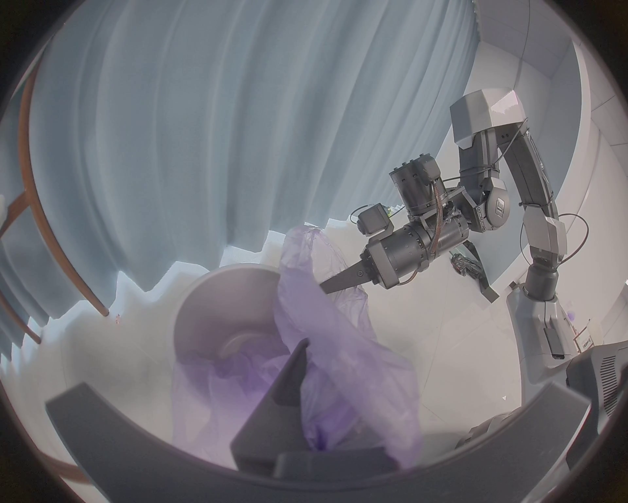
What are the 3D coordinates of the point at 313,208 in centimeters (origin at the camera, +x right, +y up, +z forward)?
(-0.5, 20.8, 79.5)

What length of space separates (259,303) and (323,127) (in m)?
0.536

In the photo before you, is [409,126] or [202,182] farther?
[409,126]

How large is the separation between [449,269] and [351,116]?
1.223m

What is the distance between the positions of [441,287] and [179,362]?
3.806ft

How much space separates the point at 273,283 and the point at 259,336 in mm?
202

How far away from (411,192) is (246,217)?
467 millimetres

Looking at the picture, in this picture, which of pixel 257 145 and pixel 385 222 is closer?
pixel 385 222

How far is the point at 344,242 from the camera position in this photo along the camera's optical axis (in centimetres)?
90.1

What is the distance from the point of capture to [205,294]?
0.805ft

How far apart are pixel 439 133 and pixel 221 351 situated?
2331 mm

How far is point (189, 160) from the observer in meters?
0.285

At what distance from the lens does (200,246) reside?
424 mm

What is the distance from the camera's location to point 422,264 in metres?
0.189

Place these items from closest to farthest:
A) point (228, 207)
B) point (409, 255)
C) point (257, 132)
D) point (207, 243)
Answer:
point (409, 255) < point (257, 132) < point (207, 243) < point (228, 207)

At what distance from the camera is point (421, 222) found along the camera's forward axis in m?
0.187

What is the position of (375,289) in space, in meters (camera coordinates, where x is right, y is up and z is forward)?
(0.265, -0.161, 0.696)

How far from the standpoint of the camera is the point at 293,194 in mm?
606

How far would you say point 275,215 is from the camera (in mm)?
664

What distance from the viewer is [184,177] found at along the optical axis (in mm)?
308

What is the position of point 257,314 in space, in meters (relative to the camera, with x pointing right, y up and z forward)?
(-0.128, -0.143, 0.363)

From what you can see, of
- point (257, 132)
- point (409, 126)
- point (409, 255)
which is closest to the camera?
point (409, 255)

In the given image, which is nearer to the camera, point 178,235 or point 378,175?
point 178,235
